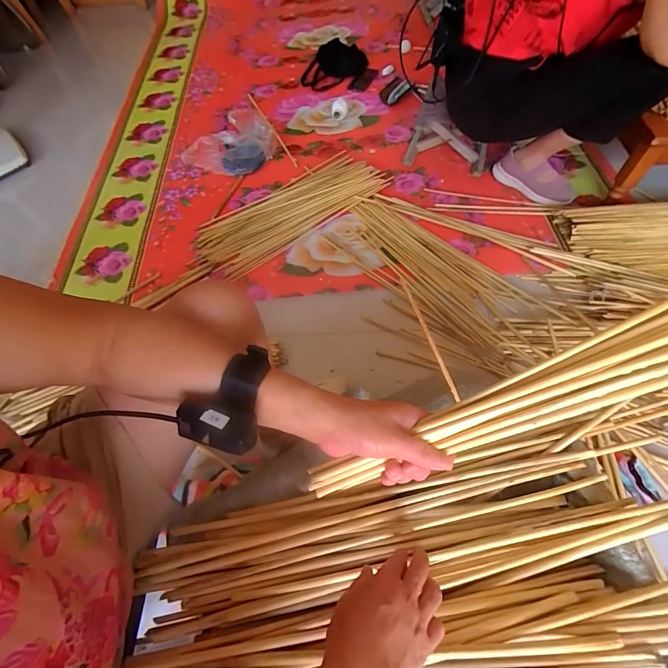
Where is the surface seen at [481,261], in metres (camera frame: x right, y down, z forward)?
(0.429, -0.210, 0.973)

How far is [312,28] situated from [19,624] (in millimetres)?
2308

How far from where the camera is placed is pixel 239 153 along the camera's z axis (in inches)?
48.15

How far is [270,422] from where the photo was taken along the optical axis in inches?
12.94

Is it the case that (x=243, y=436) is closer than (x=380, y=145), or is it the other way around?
(x=243, y=436)

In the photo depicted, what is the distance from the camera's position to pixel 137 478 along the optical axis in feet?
1.341

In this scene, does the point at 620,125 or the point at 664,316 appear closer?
the point at 664,316

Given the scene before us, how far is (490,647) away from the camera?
34.6cm

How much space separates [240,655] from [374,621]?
0.593 feet

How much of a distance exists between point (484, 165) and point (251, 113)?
869 millimetres

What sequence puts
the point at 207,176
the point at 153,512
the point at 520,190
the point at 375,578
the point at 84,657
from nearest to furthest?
the point at 84,657 → the point at 375,578 → the point at 153,512 → the point at 520,190 → the point at 207,176

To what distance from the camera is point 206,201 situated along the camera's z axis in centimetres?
120.2

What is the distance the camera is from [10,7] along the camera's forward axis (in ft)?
5.848

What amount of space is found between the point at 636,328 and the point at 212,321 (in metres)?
0.399

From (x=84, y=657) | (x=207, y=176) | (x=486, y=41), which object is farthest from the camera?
(x=207, y=176)

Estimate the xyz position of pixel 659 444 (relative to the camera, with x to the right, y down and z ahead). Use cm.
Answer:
(67.7, 23.0, 68.0)

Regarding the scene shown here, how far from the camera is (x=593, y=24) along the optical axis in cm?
70.6

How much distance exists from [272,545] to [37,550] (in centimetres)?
24.6

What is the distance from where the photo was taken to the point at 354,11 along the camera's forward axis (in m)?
1.763

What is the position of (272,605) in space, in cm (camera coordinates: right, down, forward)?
(-7.0, 31.0, 38.7)

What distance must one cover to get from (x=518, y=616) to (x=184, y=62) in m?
2.397

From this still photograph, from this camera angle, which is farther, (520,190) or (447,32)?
(520,190)

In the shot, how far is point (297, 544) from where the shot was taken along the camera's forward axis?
0.420m
